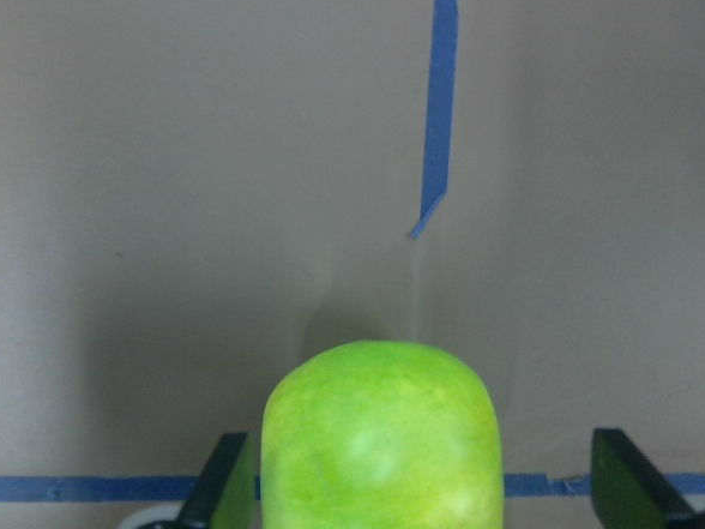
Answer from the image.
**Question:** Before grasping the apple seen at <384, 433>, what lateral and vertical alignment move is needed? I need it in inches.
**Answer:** 0.4 to the left and 0.2 up

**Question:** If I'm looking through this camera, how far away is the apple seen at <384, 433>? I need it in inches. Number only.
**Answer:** 6.0

